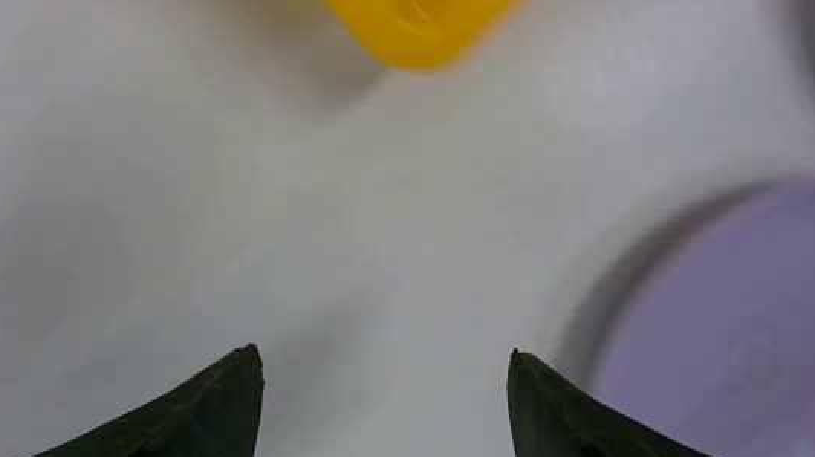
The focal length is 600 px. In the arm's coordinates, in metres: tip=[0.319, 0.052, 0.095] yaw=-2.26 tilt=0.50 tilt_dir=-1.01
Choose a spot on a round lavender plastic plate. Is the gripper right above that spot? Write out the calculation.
Round lavender plastic plate: pixel (777, 338)
Going straight down, the gripper lands at: (357, 249)
Error right in the image ≈ 0.207 m
Error up in the image ≈ -0.063 m
Image right, in the arm's axes = (cos(yaw), sin(yaw)) = (cos(-2.26), sin(-2.26)) = (-0.636, -0.772)
Image up, in the arm's axes = (-sin(yaw), cos(yaw)) = (0.772, -0.636)
Move = error right × image right + error up × image up = 0.207 × (-0.636, -0.772) + (-0.063) × (0.772, -0.636) = (-0.180, -0.120) m
Target = tip + move = (0.319, 0.052) + (-0.180, -0.120) = (0.139, -0.068) m
Length of the move = √((-0.180)² + (-0.120)²) = 0.216 m
Lined up (within 0.02 m)? 0.216 ≥ 0.02, so no
